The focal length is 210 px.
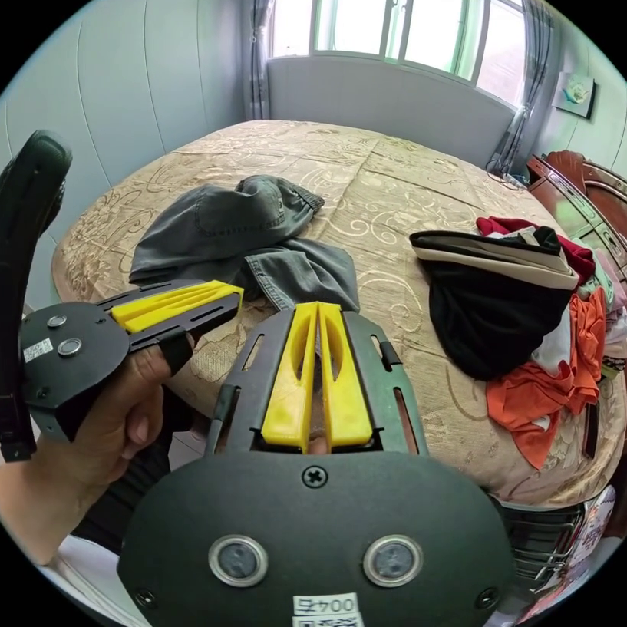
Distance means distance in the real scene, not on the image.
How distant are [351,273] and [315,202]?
0.913 feet

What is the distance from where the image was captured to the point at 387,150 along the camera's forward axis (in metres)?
1.064

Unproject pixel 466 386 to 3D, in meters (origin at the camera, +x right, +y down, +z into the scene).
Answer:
(0.299, 0.142, 0.341)

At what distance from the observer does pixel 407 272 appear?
50.7cm

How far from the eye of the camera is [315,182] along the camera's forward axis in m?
0.736

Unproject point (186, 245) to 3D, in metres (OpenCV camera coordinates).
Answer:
(-0.287, -0.152, 0.424)

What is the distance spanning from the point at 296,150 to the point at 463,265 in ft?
3.355

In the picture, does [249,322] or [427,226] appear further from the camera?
[427,226]

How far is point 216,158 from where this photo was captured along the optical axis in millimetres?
905

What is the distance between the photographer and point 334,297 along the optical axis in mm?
385

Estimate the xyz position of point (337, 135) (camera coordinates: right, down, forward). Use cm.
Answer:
(15.5, -123.1, 118.9)

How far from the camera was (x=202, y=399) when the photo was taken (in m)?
0.362

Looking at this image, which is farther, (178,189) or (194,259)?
(178,189)

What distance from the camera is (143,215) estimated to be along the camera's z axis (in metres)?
0.634

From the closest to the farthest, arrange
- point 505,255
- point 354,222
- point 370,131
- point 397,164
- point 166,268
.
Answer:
point 505,255, point 166,268, point 354,222, point 397,164, point 370,131

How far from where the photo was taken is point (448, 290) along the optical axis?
41.8 centimetres

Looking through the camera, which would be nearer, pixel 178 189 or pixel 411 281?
pixel 411 281

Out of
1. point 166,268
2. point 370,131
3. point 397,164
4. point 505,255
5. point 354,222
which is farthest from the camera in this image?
point 370,131

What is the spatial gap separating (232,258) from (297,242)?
160mm

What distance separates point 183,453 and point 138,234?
37.77 inches

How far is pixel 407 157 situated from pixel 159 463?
1.687m

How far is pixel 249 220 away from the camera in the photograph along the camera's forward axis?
17.33 inches

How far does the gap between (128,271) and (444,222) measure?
40.22 inches
